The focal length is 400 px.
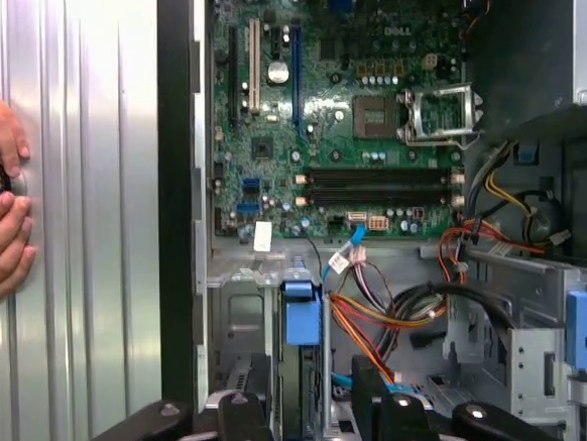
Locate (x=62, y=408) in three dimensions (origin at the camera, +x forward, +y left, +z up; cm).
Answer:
(41.0, 24.1, -19.6)

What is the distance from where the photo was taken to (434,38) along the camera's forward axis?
389mm

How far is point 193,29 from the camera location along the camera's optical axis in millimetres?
234

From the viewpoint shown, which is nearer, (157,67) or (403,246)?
(157,67)

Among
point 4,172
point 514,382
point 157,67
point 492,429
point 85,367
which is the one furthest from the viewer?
point 85,367

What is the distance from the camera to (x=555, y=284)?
0.846ft

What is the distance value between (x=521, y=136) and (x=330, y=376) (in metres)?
0.28

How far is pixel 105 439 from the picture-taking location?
3.48 inches

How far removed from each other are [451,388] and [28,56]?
543 millimetres

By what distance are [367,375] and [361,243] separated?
0.28 metres

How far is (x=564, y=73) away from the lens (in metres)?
0.26

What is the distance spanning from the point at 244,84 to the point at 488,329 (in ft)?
1.03

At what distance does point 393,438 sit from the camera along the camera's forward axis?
9.0 centimetres

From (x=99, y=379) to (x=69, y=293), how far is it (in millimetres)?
96

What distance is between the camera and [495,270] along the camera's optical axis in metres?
0.33

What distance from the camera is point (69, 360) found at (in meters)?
0.41

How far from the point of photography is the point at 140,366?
1.351 feet

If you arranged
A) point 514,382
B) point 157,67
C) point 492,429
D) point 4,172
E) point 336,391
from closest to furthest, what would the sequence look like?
point 492,429 < point 157,67 < point 514,382 < point 336,391 < point 4,172

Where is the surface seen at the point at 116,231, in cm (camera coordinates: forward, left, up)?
(40.7, 18.2, -1.1)

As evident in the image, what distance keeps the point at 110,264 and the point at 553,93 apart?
413mm

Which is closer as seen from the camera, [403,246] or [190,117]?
[190,117]

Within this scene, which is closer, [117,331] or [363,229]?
[363,229]

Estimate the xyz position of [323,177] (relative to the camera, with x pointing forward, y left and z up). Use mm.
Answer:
(387, -29, 42)
